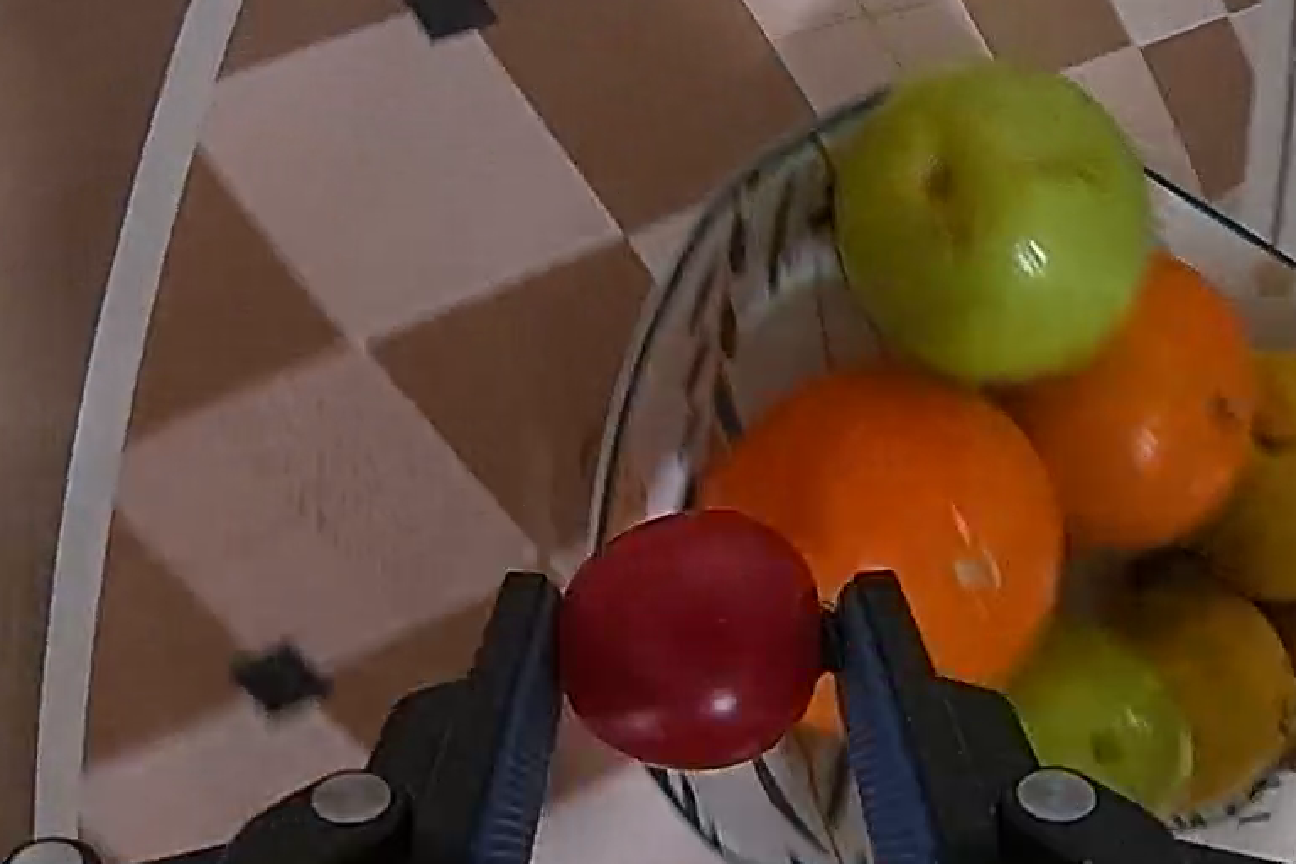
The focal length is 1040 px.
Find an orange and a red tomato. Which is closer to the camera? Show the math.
Orange: at (876, 466), depth ≈ 14.9 cm
Red tomato: at (689, 633), depth ≈ 10.8 cm
Depths: 10.8 < 14.9
Closer to the camera: red tomato
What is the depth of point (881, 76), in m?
0.207
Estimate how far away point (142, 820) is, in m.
0.147
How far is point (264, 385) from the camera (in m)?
0.155
